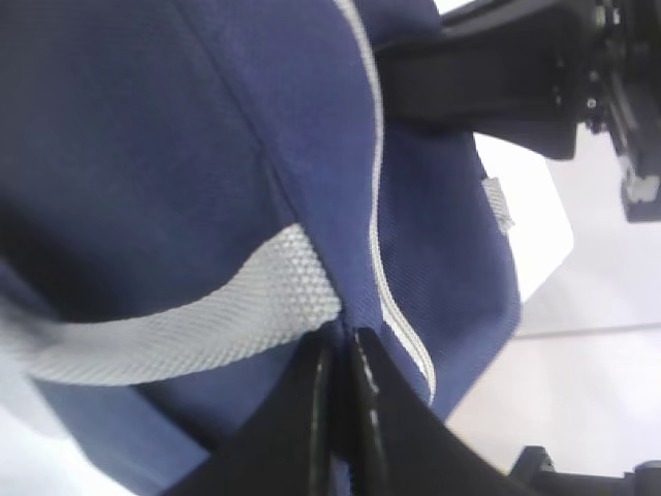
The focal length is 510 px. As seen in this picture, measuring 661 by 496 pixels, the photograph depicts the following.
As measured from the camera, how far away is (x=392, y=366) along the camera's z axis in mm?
97

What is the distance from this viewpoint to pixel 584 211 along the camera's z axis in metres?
0.823

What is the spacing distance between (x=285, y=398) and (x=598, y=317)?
0.861 meters

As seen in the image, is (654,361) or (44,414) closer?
(44,414)

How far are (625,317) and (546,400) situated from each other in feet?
0.627

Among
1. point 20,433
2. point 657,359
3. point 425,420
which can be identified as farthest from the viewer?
point 657,359

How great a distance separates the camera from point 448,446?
72mm

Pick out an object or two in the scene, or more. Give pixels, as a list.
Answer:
- grey handle (187, 321)

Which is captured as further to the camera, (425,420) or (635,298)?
(635,298)

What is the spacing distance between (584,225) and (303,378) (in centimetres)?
84.1

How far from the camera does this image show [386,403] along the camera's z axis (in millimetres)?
84

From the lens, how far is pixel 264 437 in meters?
0.074

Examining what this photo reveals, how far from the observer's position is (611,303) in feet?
2.656

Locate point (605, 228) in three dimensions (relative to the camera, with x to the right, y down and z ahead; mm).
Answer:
(434, -3, 810)

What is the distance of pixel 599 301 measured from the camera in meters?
0.817

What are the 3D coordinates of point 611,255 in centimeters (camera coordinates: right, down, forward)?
(44.2, 4.0, 80.6)

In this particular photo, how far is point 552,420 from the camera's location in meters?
0.870

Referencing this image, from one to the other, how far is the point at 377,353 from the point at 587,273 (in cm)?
82.8
